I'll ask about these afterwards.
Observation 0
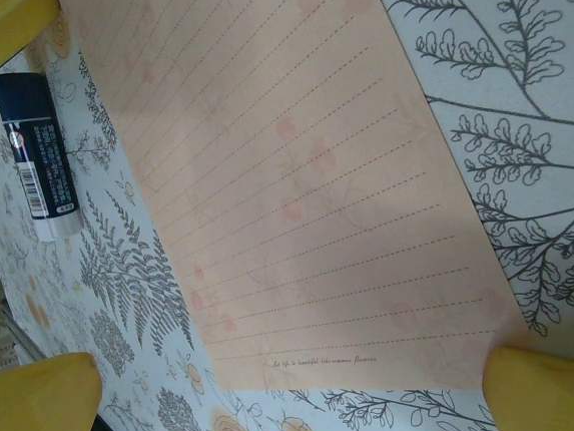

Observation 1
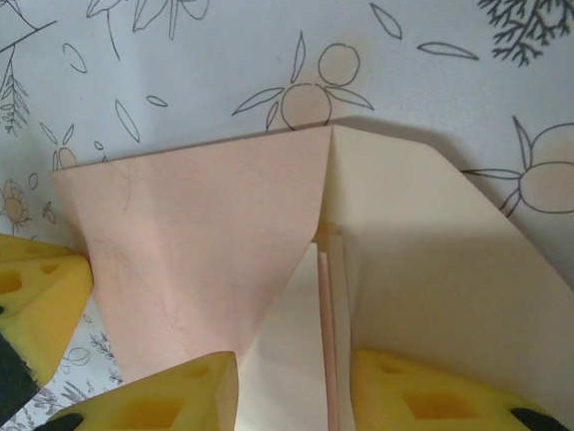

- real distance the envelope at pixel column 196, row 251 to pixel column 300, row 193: 1.5 inches
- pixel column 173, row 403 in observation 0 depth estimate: 9.2 inches
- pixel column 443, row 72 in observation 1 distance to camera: 2.6 inches
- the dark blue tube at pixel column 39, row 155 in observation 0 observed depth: 8.8 inches
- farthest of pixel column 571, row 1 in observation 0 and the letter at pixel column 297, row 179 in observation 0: the letter at pixel column 297, row 179 in observation 0
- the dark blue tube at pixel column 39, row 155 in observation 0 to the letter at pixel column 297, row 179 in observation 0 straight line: 7.2 inches
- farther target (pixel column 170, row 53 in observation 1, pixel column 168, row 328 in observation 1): pixel column 168, row 328 in observation 1
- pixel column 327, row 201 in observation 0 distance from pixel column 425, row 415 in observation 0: 2.6 inches
